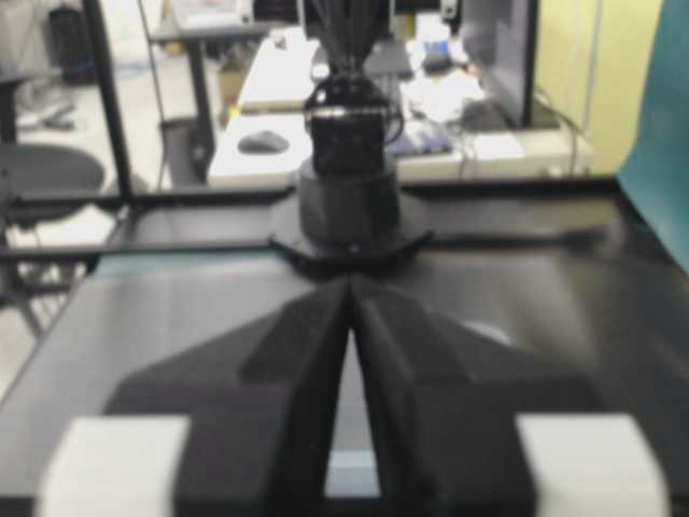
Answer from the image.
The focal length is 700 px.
### Give me the direct distance from point <476, 113> to point <679, 232>.
1) 16.7 centimeters 2) 58.8 centimeters 3) 31.3 centimeters 4) 110.3 centimeters
2) 58.8 centimeters

### is point <558, 180> behind point <542, 161> depth-wise
1) No 2) Yes
1) No

### Estimate depth: point <199, 226>.
1) 19.9 centimeters 2) 41.6 centimeters 3) 87.1 centimeters 4) 9.5 centimeters
3) 87.1 centimeters

